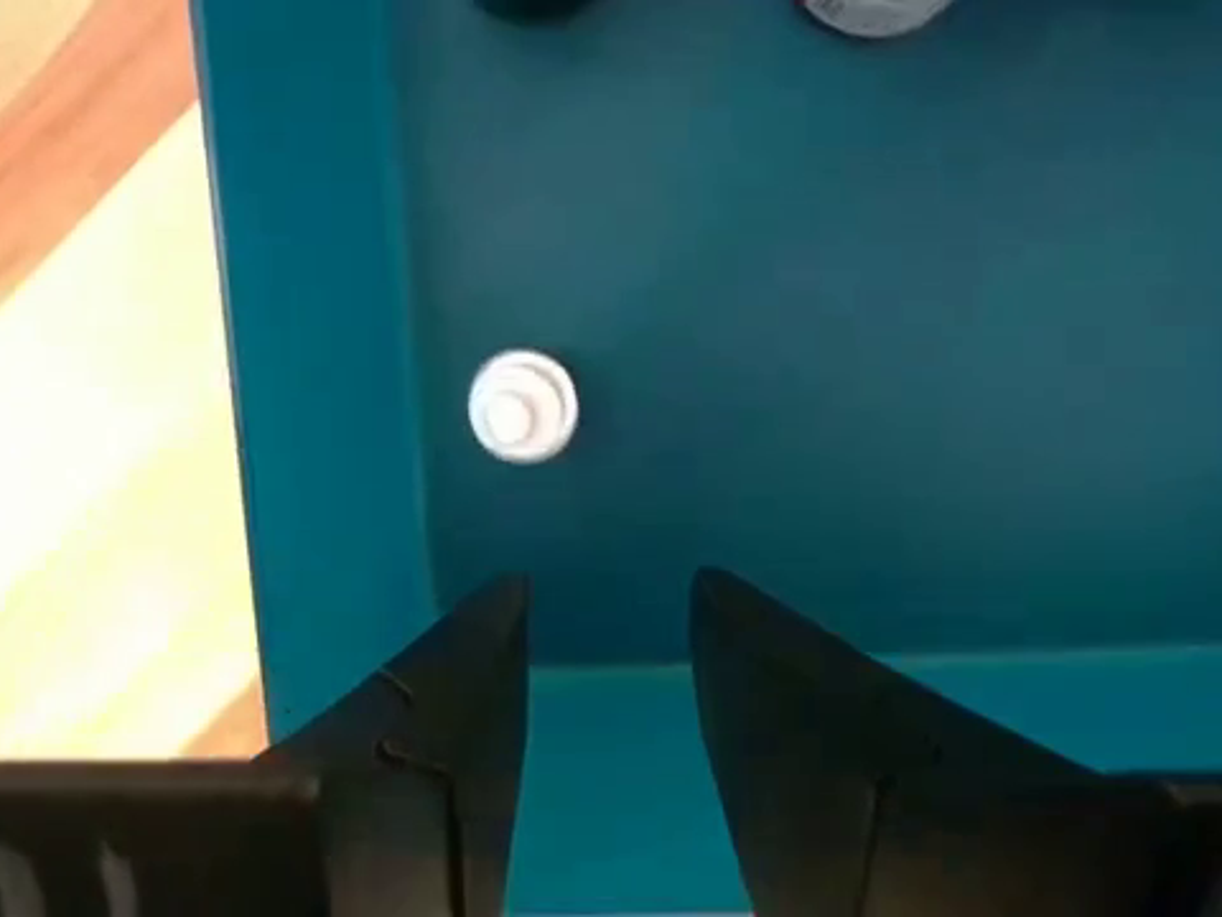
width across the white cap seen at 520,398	17 mm
